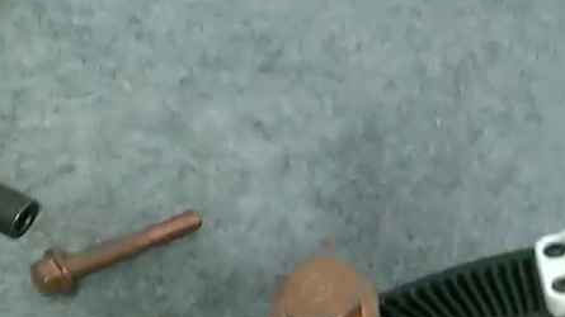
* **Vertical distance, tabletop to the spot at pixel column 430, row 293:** 14 cm
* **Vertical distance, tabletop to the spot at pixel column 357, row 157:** 0 cm
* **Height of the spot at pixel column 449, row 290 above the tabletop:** 14 cm
